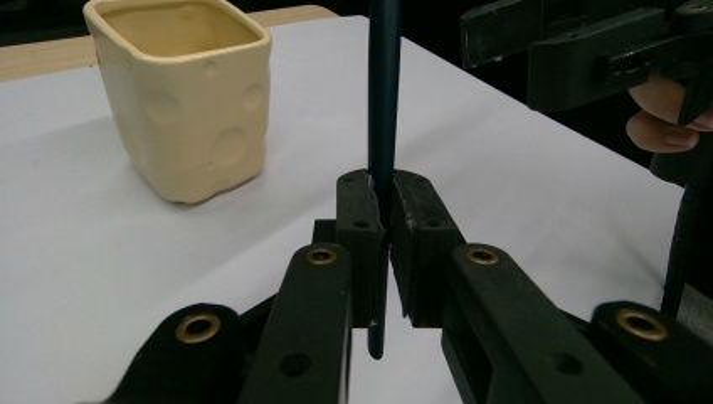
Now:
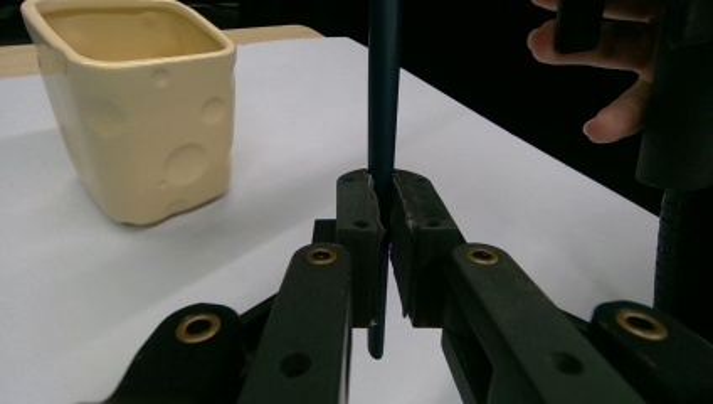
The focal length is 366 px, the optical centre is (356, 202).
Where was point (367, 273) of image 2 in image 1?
on the gripper
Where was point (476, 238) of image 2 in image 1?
[495, 209]
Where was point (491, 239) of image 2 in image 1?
[509, 210]
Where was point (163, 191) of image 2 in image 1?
[210, 171]
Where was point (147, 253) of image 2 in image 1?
[197, 228]
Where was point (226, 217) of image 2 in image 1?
[263, 195]
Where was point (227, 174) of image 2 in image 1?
[263, 155]
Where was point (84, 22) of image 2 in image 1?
[133, 19]
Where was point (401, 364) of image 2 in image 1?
hidden
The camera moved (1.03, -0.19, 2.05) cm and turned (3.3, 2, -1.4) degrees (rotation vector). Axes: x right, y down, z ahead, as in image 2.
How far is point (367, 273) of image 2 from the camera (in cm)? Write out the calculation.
Match in image 1: it moves with the camera, so can't triangulate
Estimated depth: about 8.2 cm
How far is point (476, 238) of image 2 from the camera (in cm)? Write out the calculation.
Match in image 1: (495, 209)
Lens distortion: small
Without the rotation = (495, 209) rotated by (-3.3, -2, 1.4) degrees = (480, 233)
Shift in y = 233 - 238 = -5 px, too small to triangulate
Estimated depth: about 30.8 cm
